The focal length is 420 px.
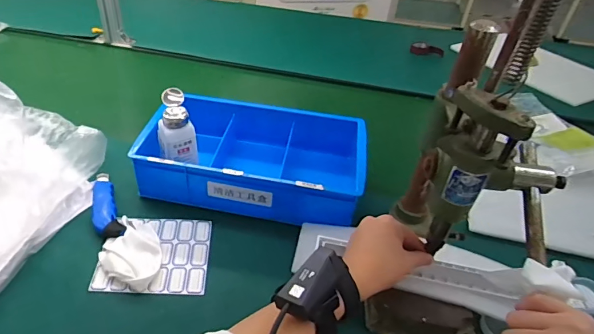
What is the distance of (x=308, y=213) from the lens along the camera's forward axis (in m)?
0.632

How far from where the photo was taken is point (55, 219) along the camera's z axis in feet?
1.936

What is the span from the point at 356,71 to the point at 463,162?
31.13 inches

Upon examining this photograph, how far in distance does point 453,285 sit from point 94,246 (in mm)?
482

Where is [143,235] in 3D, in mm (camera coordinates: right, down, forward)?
(-224, 100, 589)

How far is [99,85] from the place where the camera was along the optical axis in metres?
1.090

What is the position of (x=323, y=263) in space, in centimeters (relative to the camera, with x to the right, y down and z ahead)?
(2.3, 8.9, 39.4)

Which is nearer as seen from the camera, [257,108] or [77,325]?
[77,325]

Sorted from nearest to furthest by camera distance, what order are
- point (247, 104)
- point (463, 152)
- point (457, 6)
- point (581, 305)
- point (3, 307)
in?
1. point (463, 152)
2. point (3, 307)
3. point (581, 305)
4. point (247, 104)
5. point (457, 6)

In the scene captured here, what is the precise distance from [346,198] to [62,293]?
0.402m

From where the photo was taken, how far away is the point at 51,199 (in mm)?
611

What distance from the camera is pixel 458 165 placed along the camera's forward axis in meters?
0.443

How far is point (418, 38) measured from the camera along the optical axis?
4.094 feet

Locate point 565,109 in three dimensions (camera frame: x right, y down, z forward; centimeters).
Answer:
(55.6, -12.1, 95.5)

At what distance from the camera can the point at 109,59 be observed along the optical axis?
107.4 cm

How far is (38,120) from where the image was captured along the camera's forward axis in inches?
28.17

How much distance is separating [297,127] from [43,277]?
0.452 metres

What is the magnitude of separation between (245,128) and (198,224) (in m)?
0.205

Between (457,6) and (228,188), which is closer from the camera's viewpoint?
(228,188)

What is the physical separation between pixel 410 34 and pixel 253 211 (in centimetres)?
91.3

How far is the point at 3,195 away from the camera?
53.9 centimetres

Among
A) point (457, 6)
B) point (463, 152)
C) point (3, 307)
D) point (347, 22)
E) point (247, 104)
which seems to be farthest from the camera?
point (457, 6)
